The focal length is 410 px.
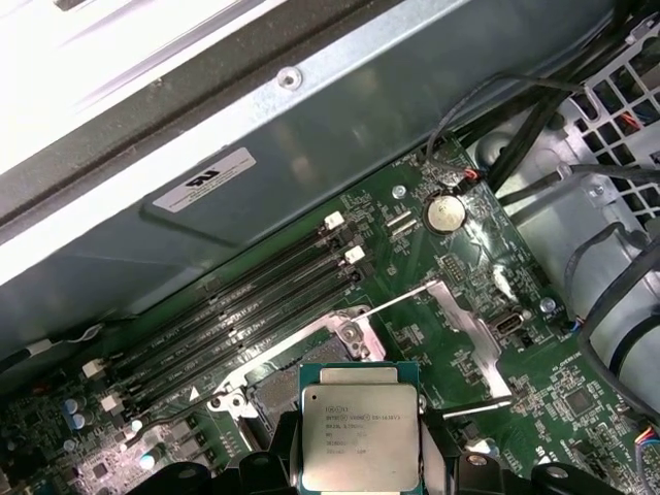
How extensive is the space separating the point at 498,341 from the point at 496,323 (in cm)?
1.0

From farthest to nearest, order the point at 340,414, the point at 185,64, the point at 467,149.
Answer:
the point at 467,149 → the point at 340,414 → the point at 185,64

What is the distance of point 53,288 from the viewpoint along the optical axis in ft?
0.432

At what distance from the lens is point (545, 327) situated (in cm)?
21.9

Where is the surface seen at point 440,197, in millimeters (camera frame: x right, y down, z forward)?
(60, -30, 220)

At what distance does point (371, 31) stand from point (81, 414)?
9.56 inches

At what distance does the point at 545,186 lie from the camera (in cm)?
23.8

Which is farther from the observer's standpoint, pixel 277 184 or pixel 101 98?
pixel 101 98

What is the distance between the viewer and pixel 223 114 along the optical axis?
79 mm

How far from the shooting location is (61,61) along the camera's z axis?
26.6 cm

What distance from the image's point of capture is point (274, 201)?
0.179m

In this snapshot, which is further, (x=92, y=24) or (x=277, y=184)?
(x=92, y=24)

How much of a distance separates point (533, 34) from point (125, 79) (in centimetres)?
24.0

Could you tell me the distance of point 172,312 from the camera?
22.7cm

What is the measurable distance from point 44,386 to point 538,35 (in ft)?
0.989

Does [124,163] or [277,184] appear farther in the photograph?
[277,184]

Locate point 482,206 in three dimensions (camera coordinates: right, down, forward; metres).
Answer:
(0.084, -0.026, 0.224)

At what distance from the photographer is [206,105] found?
0.079 meters

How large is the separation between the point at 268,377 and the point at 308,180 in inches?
4.32

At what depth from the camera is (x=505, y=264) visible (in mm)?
222

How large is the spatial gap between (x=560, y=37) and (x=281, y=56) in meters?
0.176

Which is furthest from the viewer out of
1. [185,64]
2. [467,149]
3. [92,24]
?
[92,24]

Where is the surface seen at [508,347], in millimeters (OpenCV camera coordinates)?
(97, 50, 219)
